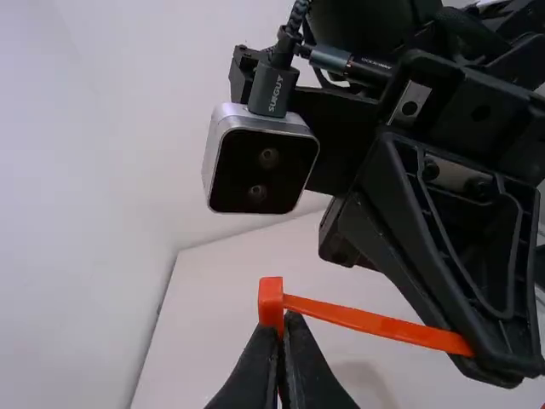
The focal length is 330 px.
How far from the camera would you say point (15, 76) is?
0.539 metres

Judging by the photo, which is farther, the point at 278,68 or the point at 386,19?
the point at 386,19

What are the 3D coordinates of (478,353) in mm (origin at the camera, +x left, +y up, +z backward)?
(-49, -36, -82)

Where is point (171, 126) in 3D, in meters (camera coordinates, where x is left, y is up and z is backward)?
(0.273, 0.205, -0.836)

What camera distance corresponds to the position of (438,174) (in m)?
0.125

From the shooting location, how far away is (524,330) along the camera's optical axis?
8.8 centimetres

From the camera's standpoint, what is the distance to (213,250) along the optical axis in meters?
0.945

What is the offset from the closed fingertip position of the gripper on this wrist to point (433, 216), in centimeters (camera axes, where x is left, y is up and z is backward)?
(-4.9, 3.2, -1.1)

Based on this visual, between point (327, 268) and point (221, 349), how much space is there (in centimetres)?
27.6

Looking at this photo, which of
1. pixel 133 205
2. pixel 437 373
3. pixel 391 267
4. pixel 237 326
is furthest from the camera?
pixel 133 205

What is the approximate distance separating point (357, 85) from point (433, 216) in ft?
0.299

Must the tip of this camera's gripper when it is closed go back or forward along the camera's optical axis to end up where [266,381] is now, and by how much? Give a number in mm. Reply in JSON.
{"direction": "back", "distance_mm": 36}

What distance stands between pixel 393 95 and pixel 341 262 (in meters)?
0.082

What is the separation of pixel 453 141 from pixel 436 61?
3.2cm

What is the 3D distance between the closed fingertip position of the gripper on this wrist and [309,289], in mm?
612

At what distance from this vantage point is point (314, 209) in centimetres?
98.7

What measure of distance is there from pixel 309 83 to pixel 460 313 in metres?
0.817

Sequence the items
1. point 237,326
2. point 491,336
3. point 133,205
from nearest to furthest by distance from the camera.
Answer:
point 491,336
point 237,326
point 133,205

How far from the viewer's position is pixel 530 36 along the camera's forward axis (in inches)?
7.92

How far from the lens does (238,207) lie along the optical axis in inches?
5.66

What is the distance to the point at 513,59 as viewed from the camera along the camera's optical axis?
193 millimetres

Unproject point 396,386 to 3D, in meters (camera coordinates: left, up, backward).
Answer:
(-0.162, -0.249, -0.459)

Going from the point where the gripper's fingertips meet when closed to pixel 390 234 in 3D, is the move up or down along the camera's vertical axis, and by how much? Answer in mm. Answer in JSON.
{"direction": "up", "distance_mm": 25}

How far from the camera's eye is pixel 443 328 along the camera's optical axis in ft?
0.297

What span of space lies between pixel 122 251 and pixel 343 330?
0.474 meters

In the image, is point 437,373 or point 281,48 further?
point 437,373

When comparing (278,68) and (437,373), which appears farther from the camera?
(437,373)
